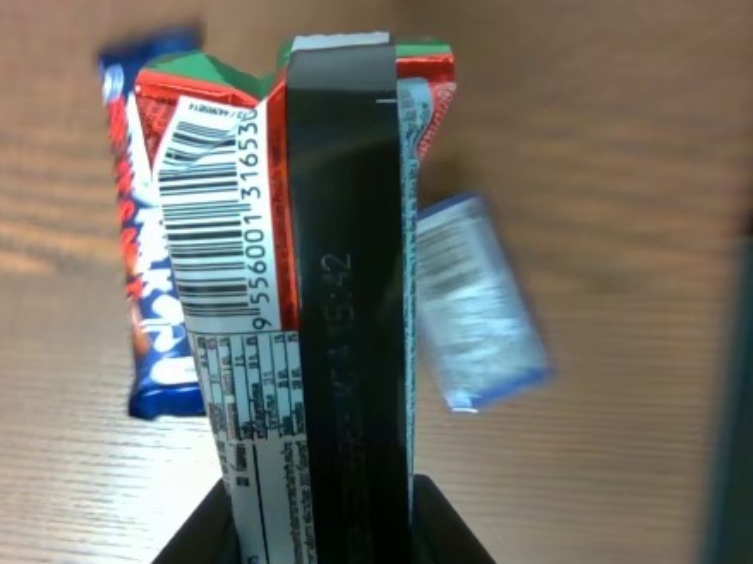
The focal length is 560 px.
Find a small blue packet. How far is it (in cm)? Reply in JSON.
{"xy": [482, 340], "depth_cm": 20.8}
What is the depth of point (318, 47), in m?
0.068
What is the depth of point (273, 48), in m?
0.220
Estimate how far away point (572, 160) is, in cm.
22.3
